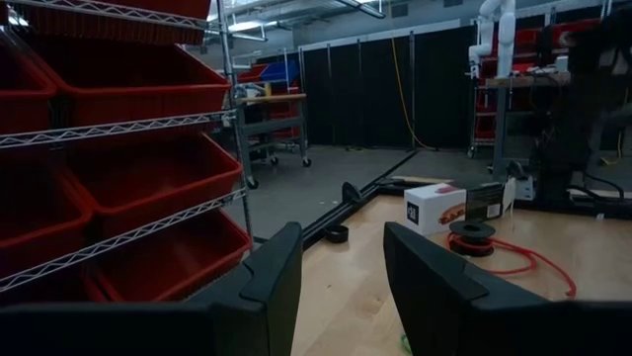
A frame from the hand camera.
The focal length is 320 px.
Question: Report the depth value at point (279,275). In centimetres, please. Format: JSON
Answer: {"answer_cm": 6.9}

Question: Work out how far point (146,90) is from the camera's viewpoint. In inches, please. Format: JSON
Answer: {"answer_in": 37.6}

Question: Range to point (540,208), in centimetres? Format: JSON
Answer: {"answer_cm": 63.3}

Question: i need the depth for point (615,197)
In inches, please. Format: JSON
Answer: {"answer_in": 24.1}

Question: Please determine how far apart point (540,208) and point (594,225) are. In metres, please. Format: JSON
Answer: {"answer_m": 0.091}

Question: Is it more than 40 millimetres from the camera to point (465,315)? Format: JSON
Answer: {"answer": true}

